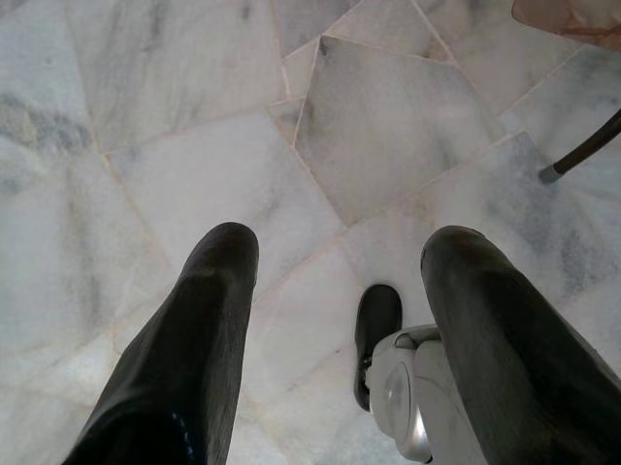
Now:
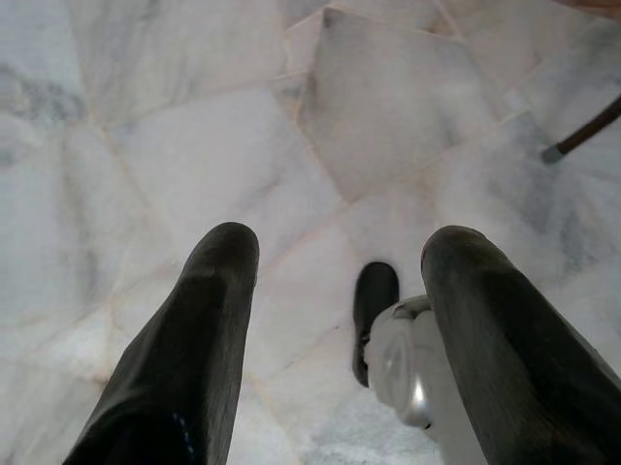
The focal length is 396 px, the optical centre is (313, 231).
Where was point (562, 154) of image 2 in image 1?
[559, 174]
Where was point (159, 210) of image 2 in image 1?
[161, 235]
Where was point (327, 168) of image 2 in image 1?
[326, 191]
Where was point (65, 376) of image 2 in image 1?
[67, 402]
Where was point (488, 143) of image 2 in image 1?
[485, 164]
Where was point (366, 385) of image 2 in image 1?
[367, 409]
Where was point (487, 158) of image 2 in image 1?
[484, 179]
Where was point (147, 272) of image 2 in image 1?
[149, 297]
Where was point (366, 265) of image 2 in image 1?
[368, 288]
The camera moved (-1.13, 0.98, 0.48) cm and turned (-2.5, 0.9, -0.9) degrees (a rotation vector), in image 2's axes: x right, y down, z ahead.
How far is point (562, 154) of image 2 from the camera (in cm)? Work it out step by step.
In image 1: (559, 174)
Lens distortion: small
Without the rotation = (559, 174) rotated by (2.5, -0.9, 0.9) degrees = (553, 161)
Parallax in x = 553 - 562 = -9 px, too small to triangulate
Depth ≈ 59.8 cm
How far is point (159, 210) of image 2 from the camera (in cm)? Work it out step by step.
In image 1: (161, 235)
Lens distortion: small
Without the rotation = (161, 235) rotated by (2.5, -0.9, 0.9) degrees = (154, 215)
Parallax in x = 154 - 159 = -5 px, too small to triangulate
Depth ≈ 65.8 cm
